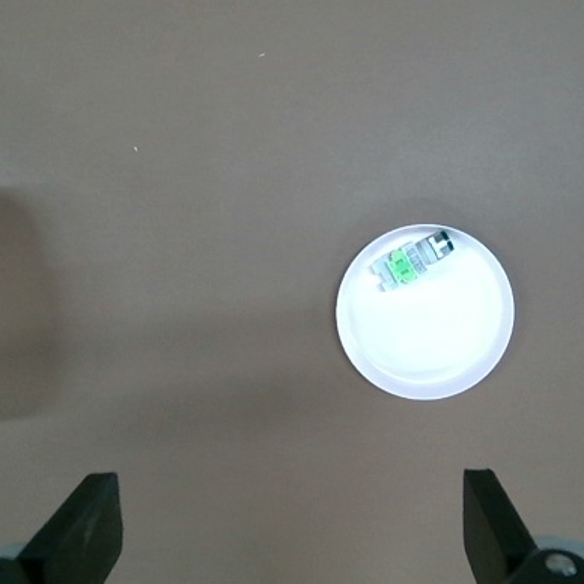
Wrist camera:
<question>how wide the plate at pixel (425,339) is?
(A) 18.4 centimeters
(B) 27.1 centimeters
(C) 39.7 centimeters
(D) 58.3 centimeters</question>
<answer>A</answer>
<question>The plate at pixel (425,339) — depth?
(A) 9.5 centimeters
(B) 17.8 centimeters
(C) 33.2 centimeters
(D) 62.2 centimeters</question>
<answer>D</answer>
